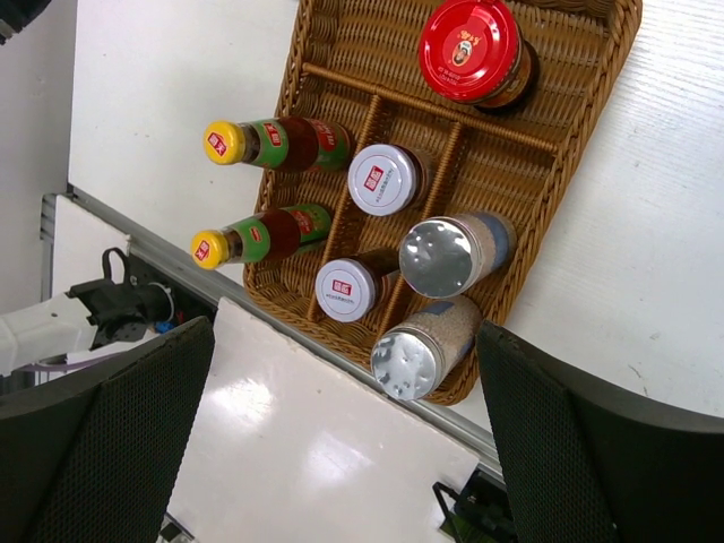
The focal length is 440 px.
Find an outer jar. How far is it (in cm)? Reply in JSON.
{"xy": [415, 355], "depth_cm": 34.0}
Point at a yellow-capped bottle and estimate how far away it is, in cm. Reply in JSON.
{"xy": [287, 144], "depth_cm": 38.1}
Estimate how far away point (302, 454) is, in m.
0.635
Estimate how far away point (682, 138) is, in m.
0.362
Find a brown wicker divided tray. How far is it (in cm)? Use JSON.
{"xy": [365, 48], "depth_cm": 46.1}
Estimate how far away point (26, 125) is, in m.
0.718
